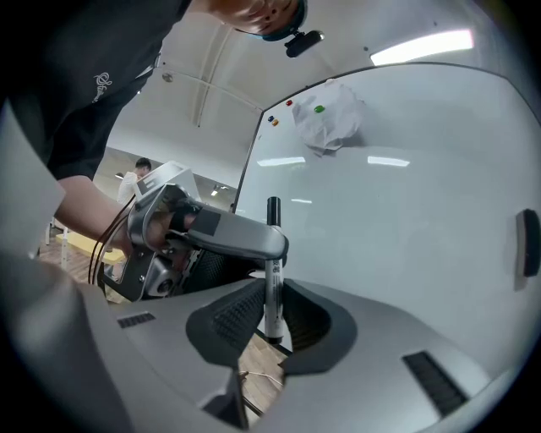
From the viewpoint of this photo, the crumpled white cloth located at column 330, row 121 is 276mm away.
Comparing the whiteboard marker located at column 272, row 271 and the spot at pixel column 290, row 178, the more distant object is the spot at pixel column 290, row 178.
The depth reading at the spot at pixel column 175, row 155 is 2005mm.
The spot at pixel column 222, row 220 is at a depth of 96mm.
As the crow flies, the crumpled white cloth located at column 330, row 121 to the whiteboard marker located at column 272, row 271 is 379mm.
